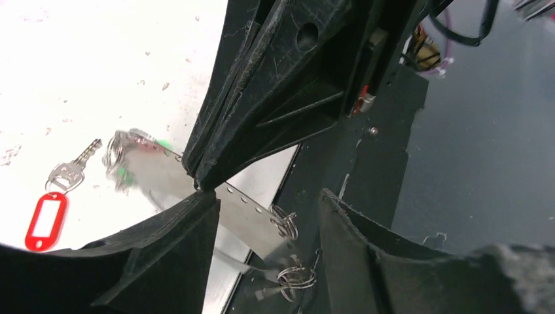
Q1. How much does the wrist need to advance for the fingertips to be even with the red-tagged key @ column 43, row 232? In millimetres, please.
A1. Roughly 16 mm.

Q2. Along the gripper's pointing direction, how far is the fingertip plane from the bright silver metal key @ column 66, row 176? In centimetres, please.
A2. Roughly 6.2 cm.

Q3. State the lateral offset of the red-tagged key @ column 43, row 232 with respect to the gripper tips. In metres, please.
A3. 0.185 m to the left.

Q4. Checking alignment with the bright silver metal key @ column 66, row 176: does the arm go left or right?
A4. Left.

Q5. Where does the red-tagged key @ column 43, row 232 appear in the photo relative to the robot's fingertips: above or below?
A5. Below.

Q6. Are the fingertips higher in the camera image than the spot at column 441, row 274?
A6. Yes.

